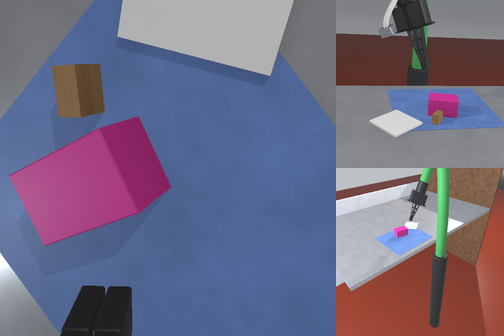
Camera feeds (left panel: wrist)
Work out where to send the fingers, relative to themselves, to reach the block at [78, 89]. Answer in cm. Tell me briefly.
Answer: 3.6 cm to the left, 8.2 cm up and 10.5 cm forward to reach the block at [78, 89].
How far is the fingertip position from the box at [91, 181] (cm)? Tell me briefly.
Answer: Approximately 8.8 cm.
